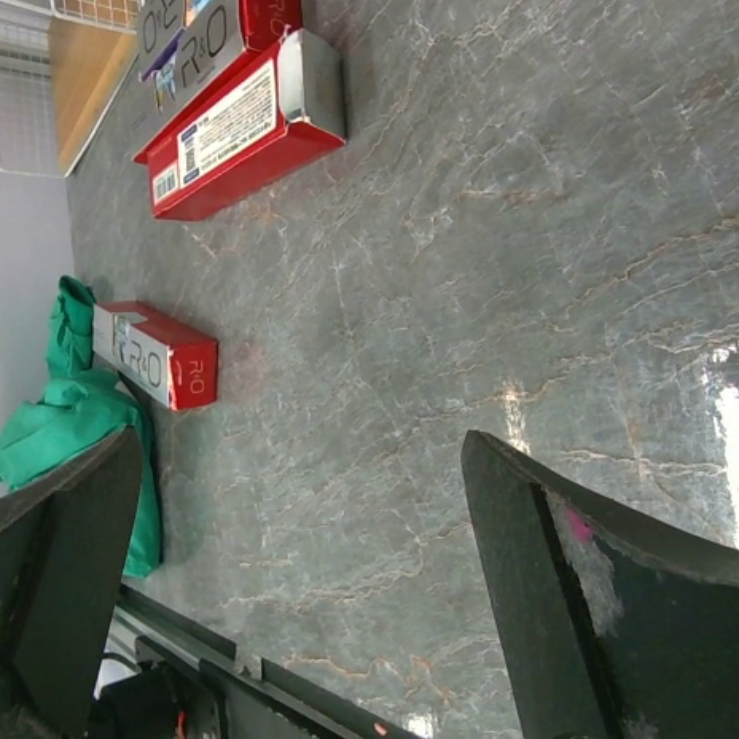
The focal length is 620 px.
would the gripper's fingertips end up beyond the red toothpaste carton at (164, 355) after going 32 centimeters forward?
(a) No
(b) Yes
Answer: b
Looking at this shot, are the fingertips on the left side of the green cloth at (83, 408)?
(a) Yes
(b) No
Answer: b
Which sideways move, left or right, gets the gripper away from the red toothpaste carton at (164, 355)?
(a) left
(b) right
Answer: b
